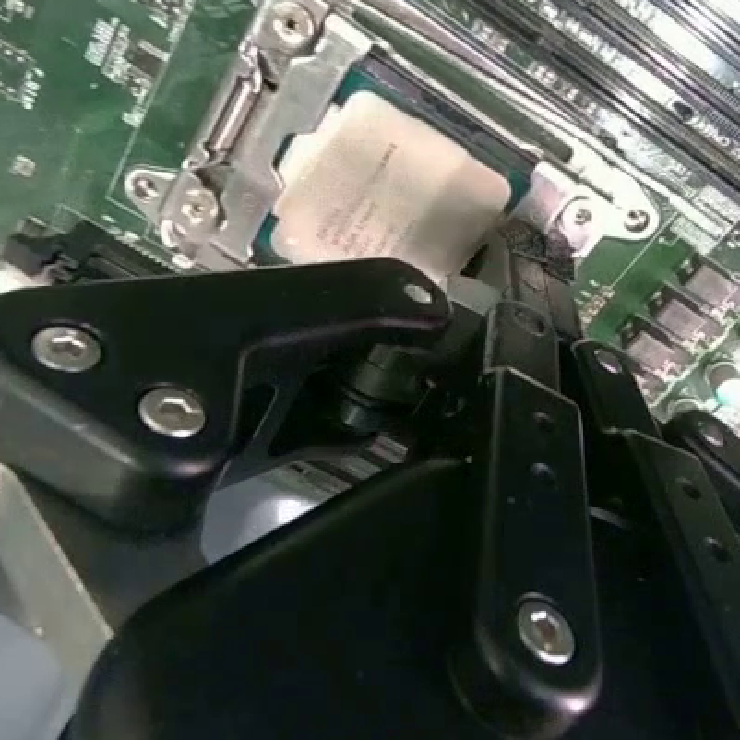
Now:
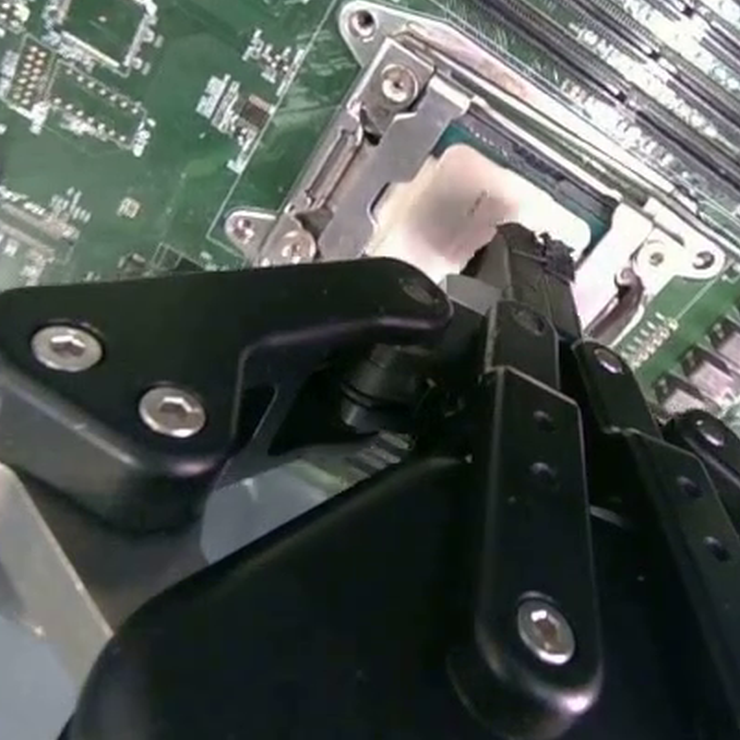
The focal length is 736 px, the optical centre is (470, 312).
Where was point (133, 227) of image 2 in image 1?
[30, 188]
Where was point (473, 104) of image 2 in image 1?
[375, 46]
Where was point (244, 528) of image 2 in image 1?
hidden
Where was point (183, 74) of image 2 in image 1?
[68, 18]
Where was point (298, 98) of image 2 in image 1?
[192, 44]
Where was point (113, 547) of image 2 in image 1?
on the gripper
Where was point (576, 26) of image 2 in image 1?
out of view
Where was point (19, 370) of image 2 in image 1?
on the gripper
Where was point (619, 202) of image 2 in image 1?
[540, 156]
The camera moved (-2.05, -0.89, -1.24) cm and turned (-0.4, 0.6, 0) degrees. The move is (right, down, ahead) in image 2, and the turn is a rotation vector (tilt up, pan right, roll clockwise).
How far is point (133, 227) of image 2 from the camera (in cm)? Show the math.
In image 1: (30, 188)
Lens distortion: small
Corrected for the turn = (30, 188) rotated by (0.4, -0.6, 0) degrees = (19, 182)
Parallax in x = 19 − 133 = -114 px
Pixels from centre = 19 − 470 = -451 px
Depth = (focal length × move right − pixels from centre × move ahead) ÷ parallax = (736 × (-2.05) − (-451) × (-1.24)) ÷ (-114) = (-1508.8 − 559.24) ÷ (-114) = -2068.04 ÷ (-114) = 18.1 cm
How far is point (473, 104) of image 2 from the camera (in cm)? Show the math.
In image 1: (375, 46)
Lens distortion: small
Corrected for the turn = (375, 46) rotated by (0.4, -0.6, 0) degrees = (367, 40)
Parallax in x = 367 − 473 = -106 px
Pixels from centre = 367 − 470 = -103 px
Depth = (focal length × move right − pixels from centre × move ahead) ÷ parallax = (736 × (-2.05) − (-103) × (-1.24)) ÷ (-106) = (-1508.8 − 127.72) ÷ (-106) = -1636.52 ÷ (-106) = 15.4 cm
